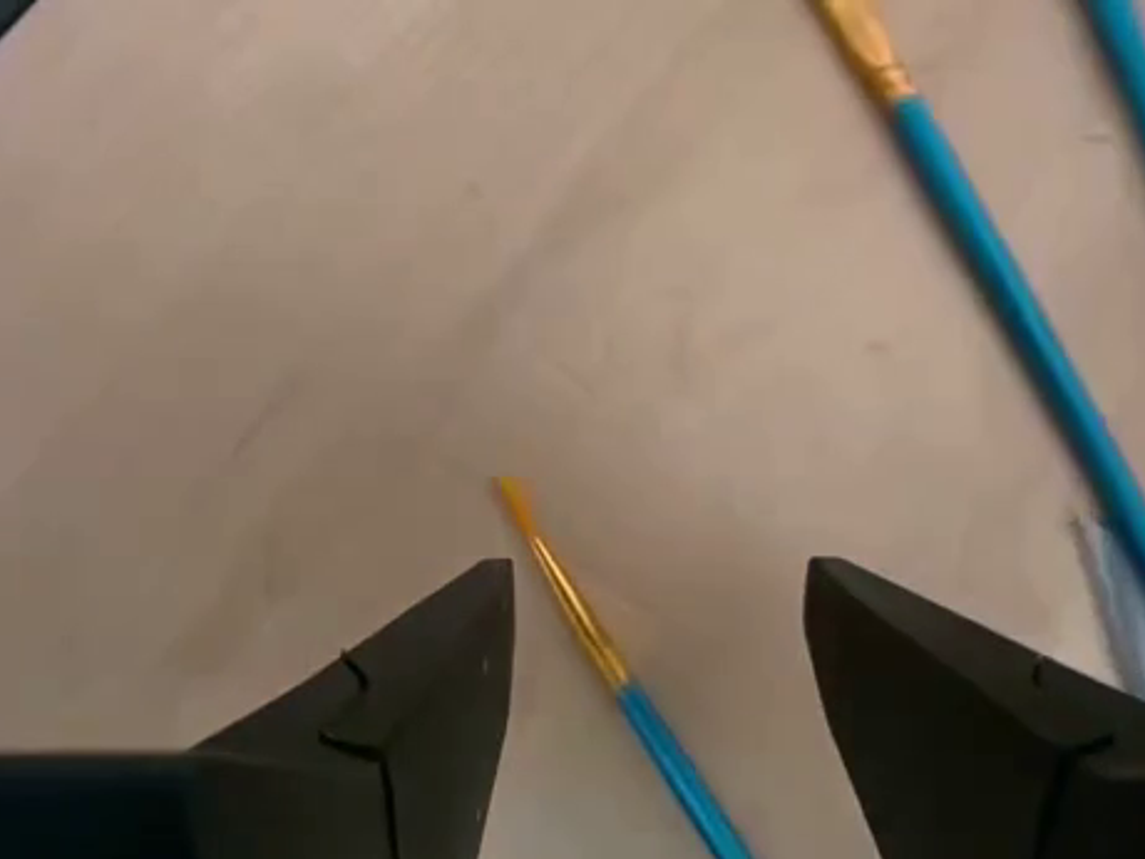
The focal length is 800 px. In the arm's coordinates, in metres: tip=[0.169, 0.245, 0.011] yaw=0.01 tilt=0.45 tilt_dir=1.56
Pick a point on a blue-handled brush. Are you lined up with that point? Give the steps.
Blue-handled brush: pixel (614, 659)
Where the gripper would land: (644, 579)
Error right in the image ≈ -0.004 m
Error up in the image ≈ -0.012 m
Image right, in the arm's axes = (cos(yaw), sin(yaw)) = (cos(0.01), sin(0.01)) = (1.000, 0.010)
Image up, in the arm's axes = (-sin(yaw), cos(yaw)) = (-0.010, 1.000)
Move = error right × image right + error up × image up = -0.004 × (1.000, 0.010) + (-0.012) × (-0.010, 1.000) = (-0.004, -0.012) m
New position = tip + move = (0.169, 0.245) + (-0.004, -0.012) = (0.165, 0.233) m
Length of the move = √((-0.004)² + (-0.012)²) = 0.013 m
Lined up (within 0.02 m)? 0.013 < 0.02, so yes
